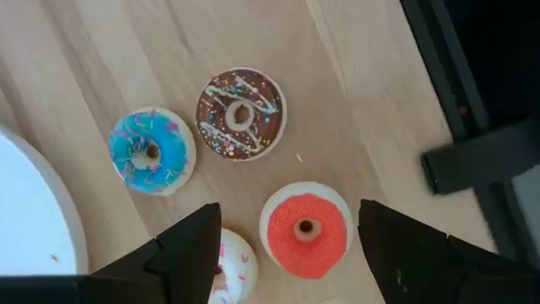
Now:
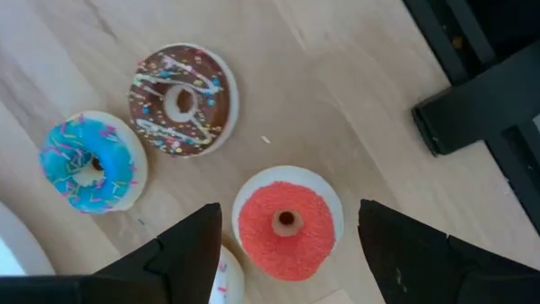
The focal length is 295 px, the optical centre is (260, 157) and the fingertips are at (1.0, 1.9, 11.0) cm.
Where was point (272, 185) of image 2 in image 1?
[303, 195]
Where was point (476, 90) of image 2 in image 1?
[472, 148]
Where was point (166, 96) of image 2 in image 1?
[228, 107]
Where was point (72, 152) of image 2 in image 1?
[136, 138]
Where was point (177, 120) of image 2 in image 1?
[233, 128]
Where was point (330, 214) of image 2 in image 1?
[345, 227]
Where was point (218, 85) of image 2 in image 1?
[275, 107]
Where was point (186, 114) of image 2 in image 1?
[241, 125]
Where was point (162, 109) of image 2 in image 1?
[224, 117]
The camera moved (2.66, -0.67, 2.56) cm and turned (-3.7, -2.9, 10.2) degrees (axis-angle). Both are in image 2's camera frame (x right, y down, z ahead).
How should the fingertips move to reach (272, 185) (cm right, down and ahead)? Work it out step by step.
In image 1: (303, 195)
Lens distortion: small
With the camera's turn undone = (303, 195) rotated by (3.7, 2.9, -10.2) degrees = (322, 167)
Parallax in x = 322 − 272 = 50 px
Pixels from centre = 322 − 260 = 62 px
Depth = (focal length × move right − pixels from centre × move ahead) ÷ parallax = (295 × 2.66 − 62 × 2.56) ÷ 50 = (784.7 − 158.72) ÷ 50 = 625.98 ÷ 50 = 12.5 cm
Right of the camera = (x − centre x) × depth ÷ focal length = (272 − 260) × 12.5 ÷ 295 = 0.5 cm
Down from the camera = (y − centre y) × depth ÷ focal length = (185 − 157) × 12.5 ÷ 295 = 1.2 cm
From the fingertips = (right, down, depth) − fingertips = (0.5, 1.2, 12.5) − (1.0, 1.9, 11.0) = (-0.5, -0.7, 1.5) cm
Between the fingers? no
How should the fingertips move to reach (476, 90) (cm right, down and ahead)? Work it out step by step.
In image 1: (472, 148)
Lens distortion: small, but the point shifts too little to triangulate reliably
Depth by eye ≈ 11.8 cm
Right of the camera ≈ 8.8 cm
Down from the camera ≈ -2.7 cm
From the fingertips = (right, down, depth) − fingertips = (8.8, -2.7, 11.8) − (1.0, 1.9, 11.0) = (7.8, -4.6, 0.8) cm
Between the fingers? no
